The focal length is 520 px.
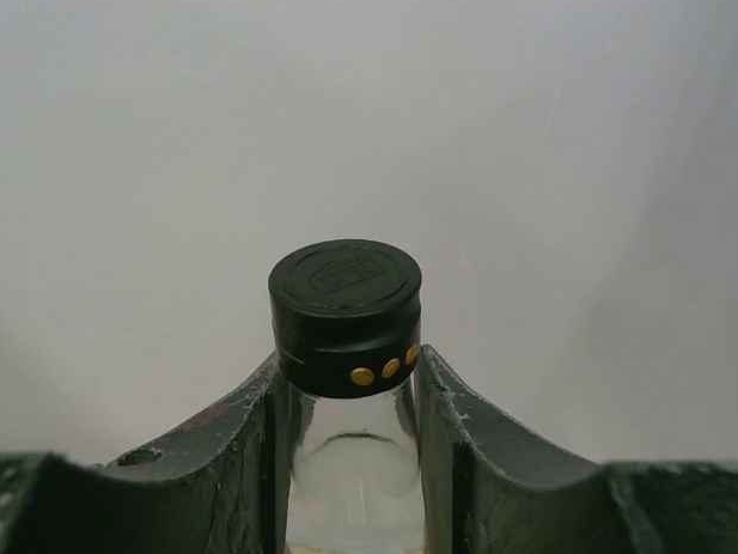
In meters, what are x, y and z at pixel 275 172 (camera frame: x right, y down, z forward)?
(-0.065, -0.072, 0.360)

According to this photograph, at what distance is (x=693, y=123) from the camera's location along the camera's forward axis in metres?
0.311

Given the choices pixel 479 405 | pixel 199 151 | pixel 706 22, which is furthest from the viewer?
pixel 199 151

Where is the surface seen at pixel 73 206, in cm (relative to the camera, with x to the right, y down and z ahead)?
(-22.4, -5.3, 39.2)

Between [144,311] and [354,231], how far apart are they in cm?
20.0

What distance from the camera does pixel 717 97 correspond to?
0.303m

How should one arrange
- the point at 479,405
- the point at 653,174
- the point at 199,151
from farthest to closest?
the point at 199,151, the point at 653,174, the point at 479,405

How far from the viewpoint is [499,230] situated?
0.361 metres

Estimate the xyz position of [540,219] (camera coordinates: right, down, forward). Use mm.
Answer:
(117, -39, 354)

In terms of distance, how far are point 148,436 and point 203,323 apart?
17.1 centimetres

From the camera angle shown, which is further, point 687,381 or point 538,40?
point 687,381

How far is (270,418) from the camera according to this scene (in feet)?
0.316

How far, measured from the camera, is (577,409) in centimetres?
43.6

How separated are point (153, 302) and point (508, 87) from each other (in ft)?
1.047

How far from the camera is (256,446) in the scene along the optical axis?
8.5 cm

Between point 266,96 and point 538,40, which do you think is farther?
point 266,96

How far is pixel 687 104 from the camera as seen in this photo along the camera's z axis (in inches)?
12.08

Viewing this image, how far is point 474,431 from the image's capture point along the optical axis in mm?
85

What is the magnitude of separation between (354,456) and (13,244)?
1.377 feet

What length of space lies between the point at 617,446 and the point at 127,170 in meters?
0.461

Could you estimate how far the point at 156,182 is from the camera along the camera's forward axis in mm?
374

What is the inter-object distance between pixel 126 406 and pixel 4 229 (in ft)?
0.642

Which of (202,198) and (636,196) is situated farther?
(202,198)
